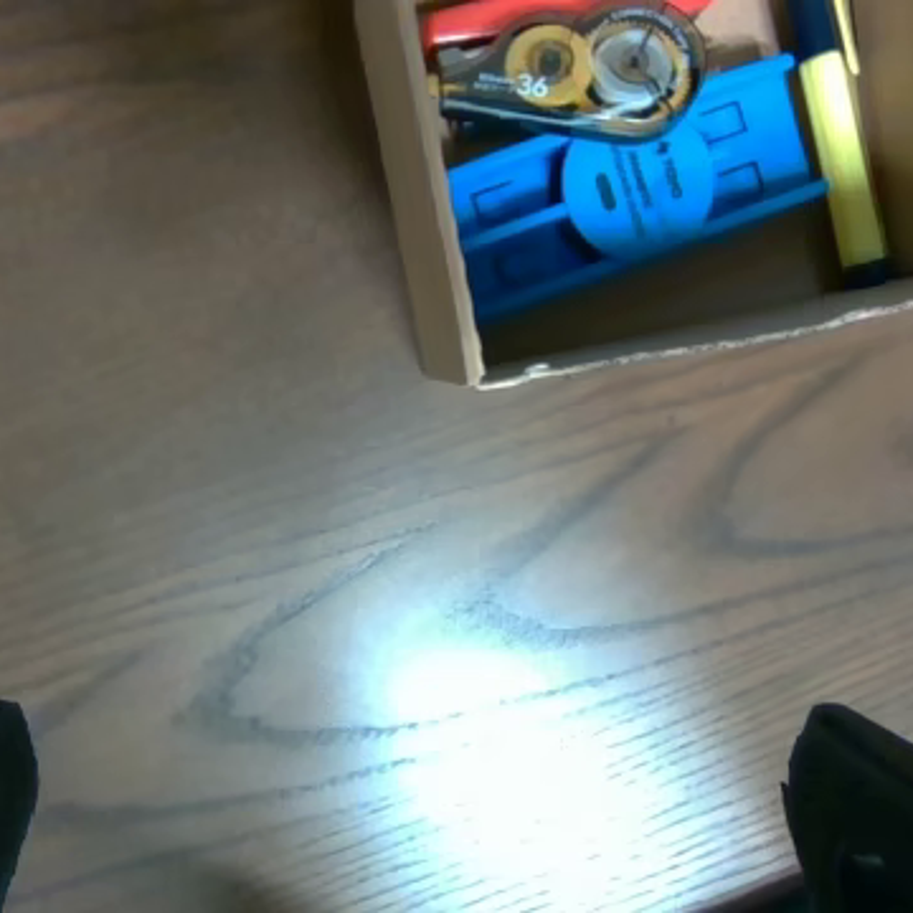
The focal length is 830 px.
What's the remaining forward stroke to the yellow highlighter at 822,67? 25.2 cm or so.
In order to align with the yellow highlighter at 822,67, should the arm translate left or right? Going by the photo, right.
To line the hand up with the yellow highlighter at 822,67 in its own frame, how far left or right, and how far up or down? You'd move 14.9 cm right and 6.9 cm up.
